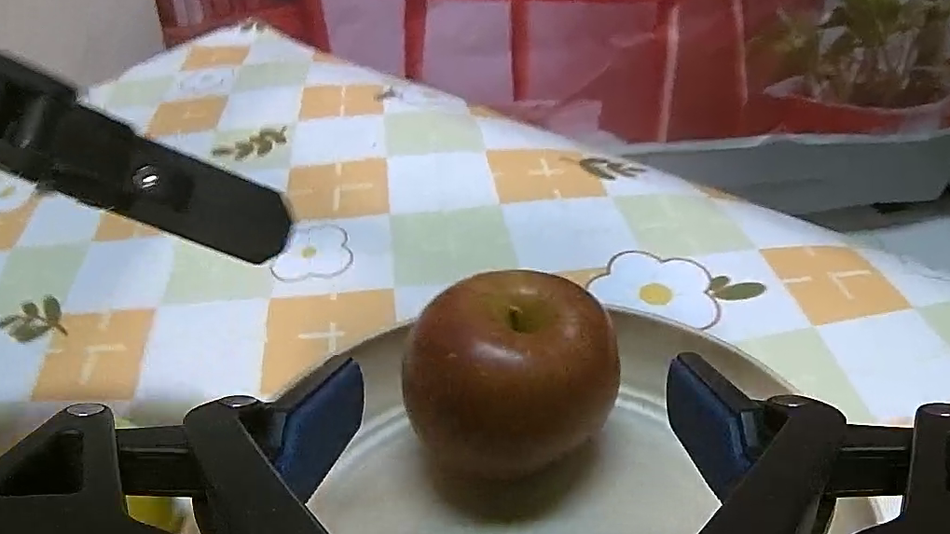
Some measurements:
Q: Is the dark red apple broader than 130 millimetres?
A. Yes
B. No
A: B. No
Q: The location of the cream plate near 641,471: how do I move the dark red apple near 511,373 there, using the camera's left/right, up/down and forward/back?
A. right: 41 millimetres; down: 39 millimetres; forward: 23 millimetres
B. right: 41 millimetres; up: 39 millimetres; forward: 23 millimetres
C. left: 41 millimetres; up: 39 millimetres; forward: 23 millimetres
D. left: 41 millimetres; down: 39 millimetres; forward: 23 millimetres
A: A. right: 41 millimetres; down: 39 millimetres; forward: 23 millimetres
